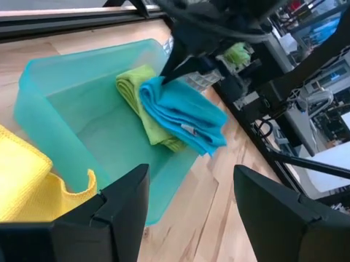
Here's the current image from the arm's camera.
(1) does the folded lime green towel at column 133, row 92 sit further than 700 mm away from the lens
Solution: no
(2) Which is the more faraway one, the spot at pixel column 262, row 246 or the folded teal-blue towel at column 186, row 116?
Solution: the folded teal-blue towel at column 186, row 116
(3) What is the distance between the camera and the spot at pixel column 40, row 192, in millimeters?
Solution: 197 mm
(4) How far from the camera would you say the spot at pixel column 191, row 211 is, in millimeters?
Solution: 360 mm
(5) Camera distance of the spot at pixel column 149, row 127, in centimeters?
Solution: 35.2 cm
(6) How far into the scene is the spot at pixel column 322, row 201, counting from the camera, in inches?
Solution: 28.1 in
